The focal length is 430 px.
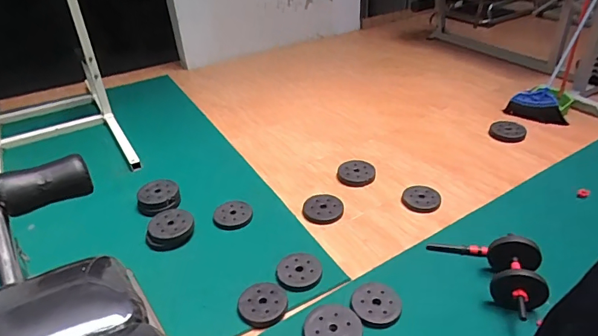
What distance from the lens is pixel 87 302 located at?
839 millimetres

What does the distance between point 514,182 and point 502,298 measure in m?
0.759

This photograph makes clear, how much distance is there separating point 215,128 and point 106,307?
1932 millimetres

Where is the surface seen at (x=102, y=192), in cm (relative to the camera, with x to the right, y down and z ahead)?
(-98.1, 12.2, 214.6)

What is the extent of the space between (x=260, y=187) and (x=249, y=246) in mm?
383

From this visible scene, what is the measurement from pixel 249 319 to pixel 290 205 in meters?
0.645

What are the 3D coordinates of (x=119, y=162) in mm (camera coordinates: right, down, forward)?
(-956, -31, 2290)

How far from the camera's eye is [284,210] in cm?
192.9

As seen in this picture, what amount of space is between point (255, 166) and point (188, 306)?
82.2 centimetres

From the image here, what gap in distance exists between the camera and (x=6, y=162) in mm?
2366

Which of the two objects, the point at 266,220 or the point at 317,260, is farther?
the point at 266,220

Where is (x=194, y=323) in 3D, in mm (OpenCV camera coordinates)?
(-403, 595, 1647)

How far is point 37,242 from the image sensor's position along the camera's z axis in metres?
1.923

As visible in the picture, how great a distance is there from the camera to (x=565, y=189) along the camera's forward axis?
180.0cm

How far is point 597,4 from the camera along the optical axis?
6.246ft

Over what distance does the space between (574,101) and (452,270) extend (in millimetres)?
1262

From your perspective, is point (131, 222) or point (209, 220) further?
point (131, 222)

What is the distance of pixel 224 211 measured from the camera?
1.908m

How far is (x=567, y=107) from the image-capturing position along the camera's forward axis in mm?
2155

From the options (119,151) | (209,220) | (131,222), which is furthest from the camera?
(119,151)

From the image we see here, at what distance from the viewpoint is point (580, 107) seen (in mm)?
2167

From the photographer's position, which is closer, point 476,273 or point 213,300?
point 476,273

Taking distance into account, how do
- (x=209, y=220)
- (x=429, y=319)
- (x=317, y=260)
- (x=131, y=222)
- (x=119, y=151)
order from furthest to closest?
(x=119, y=151)
(x=131, y=222)
(x=209, y=220)
(x=317, y=260)
(x=429, y=319)
